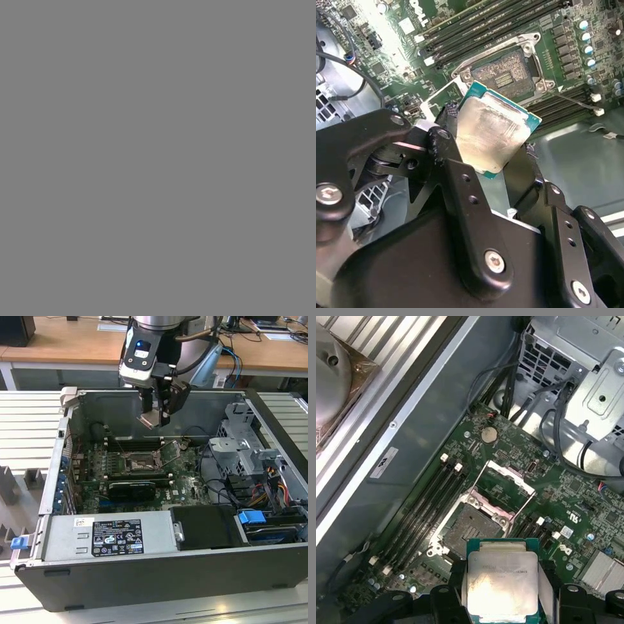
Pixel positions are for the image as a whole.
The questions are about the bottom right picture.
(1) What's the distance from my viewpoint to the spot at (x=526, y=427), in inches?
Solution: roughly 12.9 inches
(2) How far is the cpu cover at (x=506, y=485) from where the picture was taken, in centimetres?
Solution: roughly 31.1 centimetres
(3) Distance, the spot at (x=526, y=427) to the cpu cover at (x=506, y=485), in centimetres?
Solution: roughly 8.1 centimetres
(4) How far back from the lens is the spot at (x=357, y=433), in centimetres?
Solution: roughly 35.7 centimetres
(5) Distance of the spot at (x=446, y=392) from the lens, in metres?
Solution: roughly 0.225 metres
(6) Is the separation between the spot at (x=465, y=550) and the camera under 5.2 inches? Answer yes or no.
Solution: no
